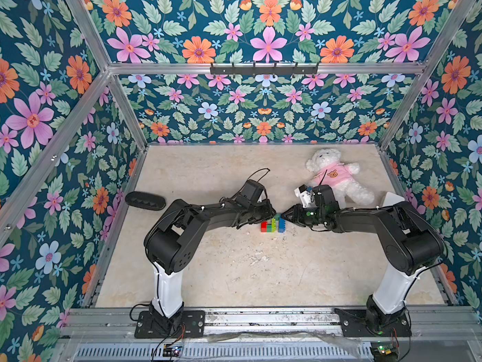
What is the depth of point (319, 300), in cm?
80.0
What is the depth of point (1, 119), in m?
0.57
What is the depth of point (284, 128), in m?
1.20
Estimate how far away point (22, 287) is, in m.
0.63
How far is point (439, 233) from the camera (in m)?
0.91
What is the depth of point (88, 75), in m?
0.88
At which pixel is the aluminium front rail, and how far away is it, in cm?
(85, 334), 73.9 cm
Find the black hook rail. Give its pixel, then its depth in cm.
(214, 70), 92.9 cm
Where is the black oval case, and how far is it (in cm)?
(148, 201), 98.5 cm
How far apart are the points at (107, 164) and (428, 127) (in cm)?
125.7
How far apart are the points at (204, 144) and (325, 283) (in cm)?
79.7
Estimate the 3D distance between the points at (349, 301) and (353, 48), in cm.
86.1
